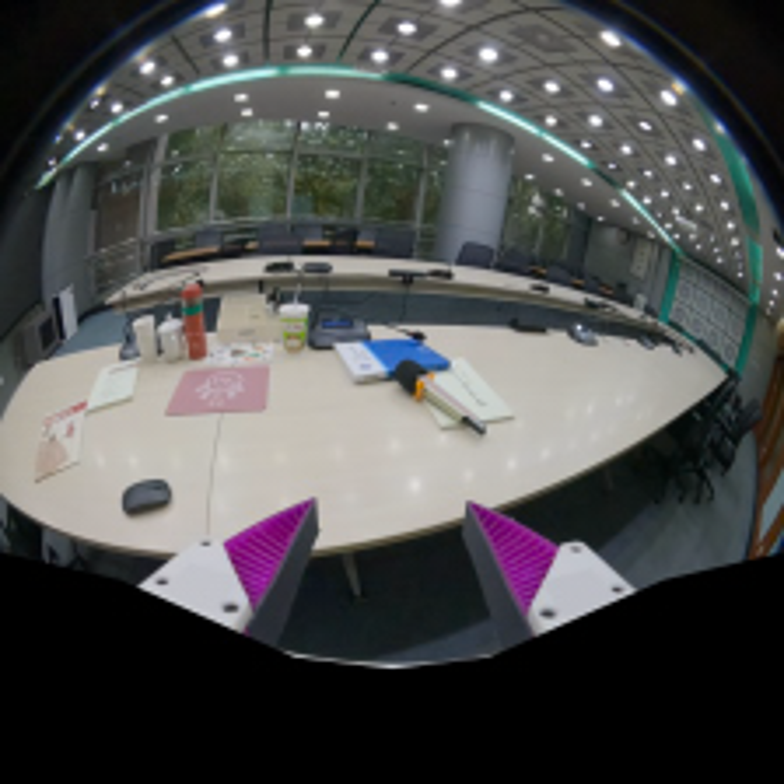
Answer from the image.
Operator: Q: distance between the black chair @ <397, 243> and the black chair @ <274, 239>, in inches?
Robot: 61.0 in
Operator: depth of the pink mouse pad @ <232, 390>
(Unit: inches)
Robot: 26.8 in
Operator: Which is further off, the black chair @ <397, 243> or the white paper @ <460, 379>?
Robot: The black chair
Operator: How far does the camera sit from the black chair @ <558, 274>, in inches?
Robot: 138.0 in
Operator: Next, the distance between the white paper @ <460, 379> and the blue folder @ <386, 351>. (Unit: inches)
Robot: 9.1 in
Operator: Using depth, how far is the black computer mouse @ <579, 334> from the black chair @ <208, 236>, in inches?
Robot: 185.1 in
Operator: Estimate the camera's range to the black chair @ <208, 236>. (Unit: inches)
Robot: 136.7 in
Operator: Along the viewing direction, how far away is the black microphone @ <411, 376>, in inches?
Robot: 28.6 in
